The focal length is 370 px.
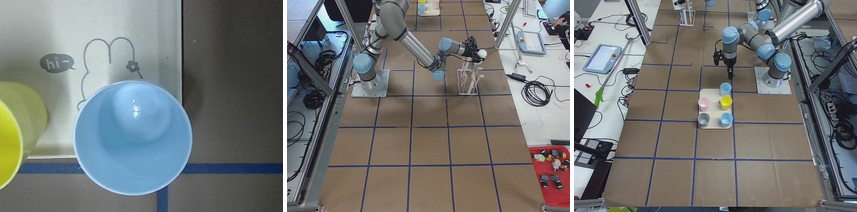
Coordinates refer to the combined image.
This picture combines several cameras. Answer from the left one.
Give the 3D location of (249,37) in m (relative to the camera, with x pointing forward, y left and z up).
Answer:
(0.303, -0.088, 0.056)

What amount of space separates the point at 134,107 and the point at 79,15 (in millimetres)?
86

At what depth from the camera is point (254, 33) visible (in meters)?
0.303

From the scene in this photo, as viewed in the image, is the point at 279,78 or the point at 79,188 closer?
the point at 279,78

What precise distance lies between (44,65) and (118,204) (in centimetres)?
13.9

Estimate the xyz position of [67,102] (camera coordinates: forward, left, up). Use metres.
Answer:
(0.324, 0.063, 0.003)

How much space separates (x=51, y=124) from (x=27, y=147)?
0.245 feet

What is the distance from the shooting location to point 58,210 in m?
0.347

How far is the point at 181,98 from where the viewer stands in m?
0.310

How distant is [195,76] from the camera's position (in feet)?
1.029

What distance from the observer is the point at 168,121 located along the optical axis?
1.023ft

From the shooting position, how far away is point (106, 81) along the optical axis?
1.044 ft

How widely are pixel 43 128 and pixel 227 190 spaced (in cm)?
17.0

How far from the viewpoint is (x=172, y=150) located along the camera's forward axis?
27.1 cm

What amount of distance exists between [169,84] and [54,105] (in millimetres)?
100

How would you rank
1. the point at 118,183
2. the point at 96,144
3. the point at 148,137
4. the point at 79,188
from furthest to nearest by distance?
the point at 79,188
the point at 148,137
the point at 96,144
the point at 118,183

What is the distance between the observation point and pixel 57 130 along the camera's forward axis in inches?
13.00

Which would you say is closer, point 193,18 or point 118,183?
point 118,183

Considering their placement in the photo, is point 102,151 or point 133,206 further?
point 133,206

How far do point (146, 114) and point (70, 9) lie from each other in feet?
0.342

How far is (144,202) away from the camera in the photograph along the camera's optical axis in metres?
0.339

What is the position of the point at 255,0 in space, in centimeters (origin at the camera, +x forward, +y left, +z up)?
(29.7, -9.0, 8.4)

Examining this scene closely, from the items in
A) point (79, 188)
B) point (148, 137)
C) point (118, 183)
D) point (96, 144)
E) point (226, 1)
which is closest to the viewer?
point (118, 183)
